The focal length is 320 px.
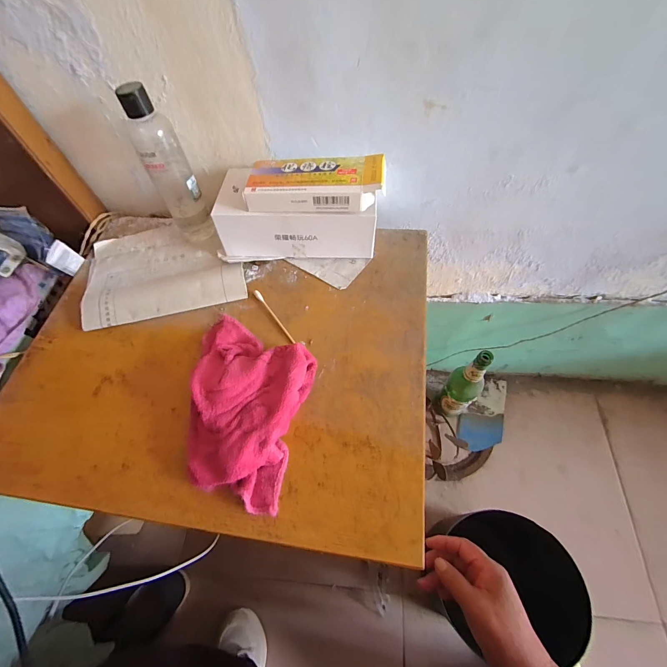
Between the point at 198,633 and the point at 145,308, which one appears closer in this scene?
the point at 145,308

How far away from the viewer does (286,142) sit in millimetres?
381

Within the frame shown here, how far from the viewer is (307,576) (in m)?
0.667

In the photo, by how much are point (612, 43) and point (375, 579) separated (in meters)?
0.852

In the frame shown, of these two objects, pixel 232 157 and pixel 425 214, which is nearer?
pixel 232 157

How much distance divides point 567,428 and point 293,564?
0.710 m

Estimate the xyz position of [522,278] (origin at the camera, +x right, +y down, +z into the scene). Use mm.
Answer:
(315, -89, 559)

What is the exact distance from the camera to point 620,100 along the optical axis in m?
0.338

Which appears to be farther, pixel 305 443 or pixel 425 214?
pixel 425 214

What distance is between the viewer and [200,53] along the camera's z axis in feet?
1.048

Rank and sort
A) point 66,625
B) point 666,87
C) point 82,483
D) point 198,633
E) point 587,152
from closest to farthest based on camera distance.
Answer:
1. point 82,483
2. point 666,87
3. point 587,152
4. point 66,625
5. point 198,633

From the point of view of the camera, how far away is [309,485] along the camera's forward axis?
274 millimetres

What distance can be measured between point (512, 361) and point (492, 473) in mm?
274

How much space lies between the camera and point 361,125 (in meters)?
0.364

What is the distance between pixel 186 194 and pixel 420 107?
27.3cm

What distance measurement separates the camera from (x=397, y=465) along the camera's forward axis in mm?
279

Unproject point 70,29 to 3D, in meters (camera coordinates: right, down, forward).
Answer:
(-0.241, -0.276, 0.310)

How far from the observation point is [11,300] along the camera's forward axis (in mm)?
380

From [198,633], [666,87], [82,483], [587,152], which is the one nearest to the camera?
[82,483]

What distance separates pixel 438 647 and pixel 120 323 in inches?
31.38

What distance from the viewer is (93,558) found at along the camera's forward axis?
47.1 cm

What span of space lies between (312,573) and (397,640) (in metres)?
0.203

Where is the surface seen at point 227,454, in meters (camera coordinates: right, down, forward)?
(-0.087, 0.100, 0.257)
